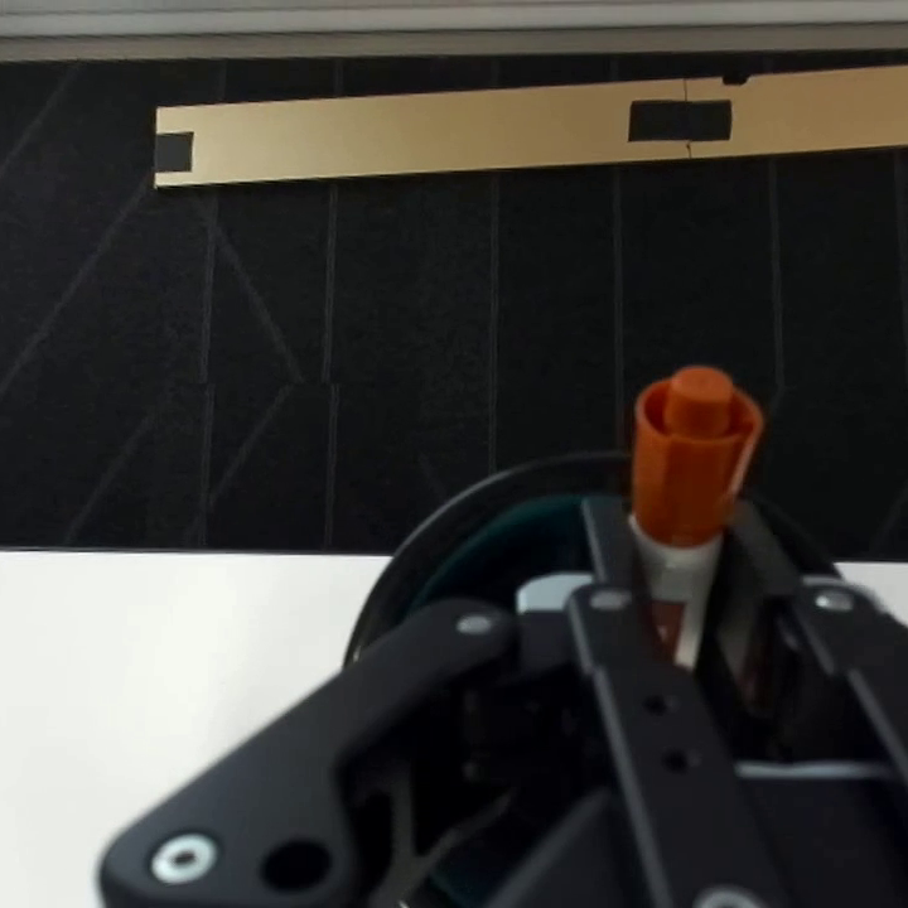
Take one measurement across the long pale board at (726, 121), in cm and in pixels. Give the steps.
Actual size ≈ 9.7 cm
Endpoints: (724, 80), (728, 156)
Size in pixels = √((728 − 724)² + (156 − 80)²) = 76 px
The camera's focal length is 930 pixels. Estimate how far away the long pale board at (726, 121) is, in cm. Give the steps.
Depth = focal length × actual size / size in pixels = 930 × 9.7 / 76 = 118.7 cm
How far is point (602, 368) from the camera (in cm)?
106.9
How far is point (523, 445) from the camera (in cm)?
105.6
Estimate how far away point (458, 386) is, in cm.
107.1
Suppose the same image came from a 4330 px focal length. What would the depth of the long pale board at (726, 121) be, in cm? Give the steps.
Depth = focal length × actual size / size in pixels = 4330 × 9.7 / 76 = 552.6 cm
